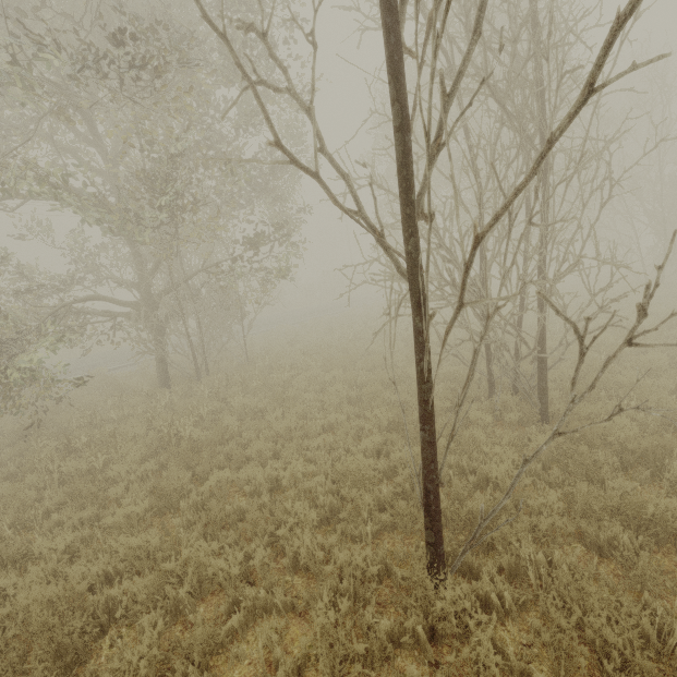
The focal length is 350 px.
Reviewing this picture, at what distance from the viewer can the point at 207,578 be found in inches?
176

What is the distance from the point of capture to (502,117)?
614 centimetres

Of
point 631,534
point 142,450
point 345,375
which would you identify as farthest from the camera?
point 345,375

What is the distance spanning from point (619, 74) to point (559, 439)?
5.67 metres

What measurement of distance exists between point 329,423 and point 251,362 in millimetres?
6611

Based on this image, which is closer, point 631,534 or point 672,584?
point 672,584

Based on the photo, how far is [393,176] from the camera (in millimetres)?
22290

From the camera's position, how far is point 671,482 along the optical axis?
4.83 metres

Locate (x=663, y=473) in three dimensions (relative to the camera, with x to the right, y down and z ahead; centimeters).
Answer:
(438, 182, 466)

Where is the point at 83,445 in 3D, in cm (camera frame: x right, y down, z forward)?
(-552, 232, 759)

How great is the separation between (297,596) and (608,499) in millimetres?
3819

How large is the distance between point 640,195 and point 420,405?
22.1 metres

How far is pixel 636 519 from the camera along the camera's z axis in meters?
4.05

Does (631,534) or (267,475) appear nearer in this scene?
(631,534)

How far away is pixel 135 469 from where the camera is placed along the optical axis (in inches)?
270

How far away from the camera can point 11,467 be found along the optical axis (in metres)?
7.73

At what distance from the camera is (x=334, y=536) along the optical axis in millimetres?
4300

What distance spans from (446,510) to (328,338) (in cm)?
1209

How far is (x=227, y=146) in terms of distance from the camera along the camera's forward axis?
1048 cm

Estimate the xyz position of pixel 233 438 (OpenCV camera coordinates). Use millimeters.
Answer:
(-2392, 2302, 8008)

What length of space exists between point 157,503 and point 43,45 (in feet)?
23.4

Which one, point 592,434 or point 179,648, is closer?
point 179,648

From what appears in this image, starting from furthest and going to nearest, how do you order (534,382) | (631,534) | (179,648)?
(534,382) > (631,534) > (179,648)
